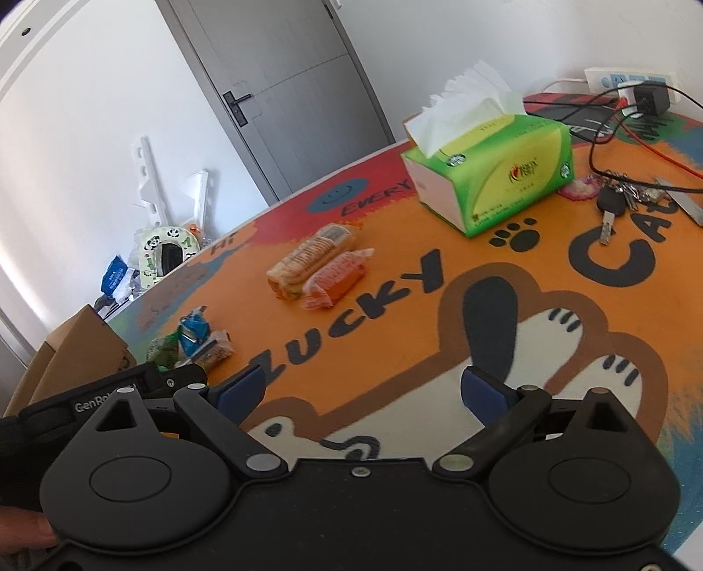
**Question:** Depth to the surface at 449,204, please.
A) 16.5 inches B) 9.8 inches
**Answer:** B

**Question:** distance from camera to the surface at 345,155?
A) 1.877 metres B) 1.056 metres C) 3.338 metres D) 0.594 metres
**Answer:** A

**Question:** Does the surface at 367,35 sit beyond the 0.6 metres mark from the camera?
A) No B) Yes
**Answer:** B

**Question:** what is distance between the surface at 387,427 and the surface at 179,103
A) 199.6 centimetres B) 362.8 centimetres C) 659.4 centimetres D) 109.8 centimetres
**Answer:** A

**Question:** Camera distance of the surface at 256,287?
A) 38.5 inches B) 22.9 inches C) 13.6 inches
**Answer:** C

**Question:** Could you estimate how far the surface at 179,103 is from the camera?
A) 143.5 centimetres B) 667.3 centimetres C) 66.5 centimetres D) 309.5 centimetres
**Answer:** A

